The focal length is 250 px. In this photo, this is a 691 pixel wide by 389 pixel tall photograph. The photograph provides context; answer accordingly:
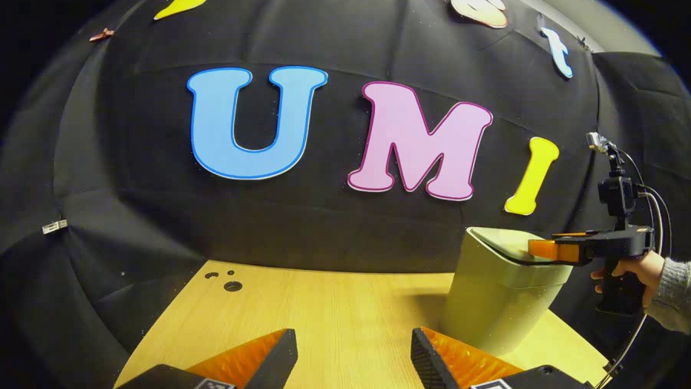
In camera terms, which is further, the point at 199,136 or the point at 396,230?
the point at 396,230

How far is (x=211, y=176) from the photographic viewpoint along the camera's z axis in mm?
540

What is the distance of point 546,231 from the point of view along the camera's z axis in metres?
0.708

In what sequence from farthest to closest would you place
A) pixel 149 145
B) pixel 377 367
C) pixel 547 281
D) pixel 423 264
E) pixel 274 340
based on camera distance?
pixel 423 264, pixel 149 145, pixel 377 367, pixel 547 281, pixel 274 340

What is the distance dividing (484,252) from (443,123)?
365 millimetres

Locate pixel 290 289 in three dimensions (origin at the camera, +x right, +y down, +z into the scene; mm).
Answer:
(-160, 303, 636)

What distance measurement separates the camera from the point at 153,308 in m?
0.516

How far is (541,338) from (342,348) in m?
0.549

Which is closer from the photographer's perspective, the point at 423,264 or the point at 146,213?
the point at 146,213

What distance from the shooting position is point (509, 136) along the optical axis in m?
0.573

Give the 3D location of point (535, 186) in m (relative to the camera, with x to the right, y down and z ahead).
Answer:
(0.614, -0.055, 0.624)

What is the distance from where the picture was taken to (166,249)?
1.939 ft

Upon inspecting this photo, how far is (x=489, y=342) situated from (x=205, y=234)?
0.765m

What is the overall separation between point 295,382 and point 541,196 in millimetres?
921

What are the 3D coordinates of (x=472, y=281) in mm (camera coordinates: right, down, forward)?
(246, 184, 401)

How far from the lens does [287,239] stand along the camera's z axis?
63.8cm

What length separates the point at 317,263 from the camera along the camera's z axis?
681mm

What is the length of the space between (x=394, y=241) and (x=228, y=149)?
0.515 metres

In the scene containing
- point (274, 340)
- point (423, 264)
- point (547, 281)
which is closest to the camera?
point (274, 340)

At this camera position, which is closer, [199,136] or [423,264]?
[199,136]

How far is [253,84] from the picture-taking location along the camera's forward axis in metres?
0.478

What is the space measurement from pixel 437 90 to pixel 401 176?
265 millimetres

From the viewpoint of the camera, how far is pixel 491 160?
587mm
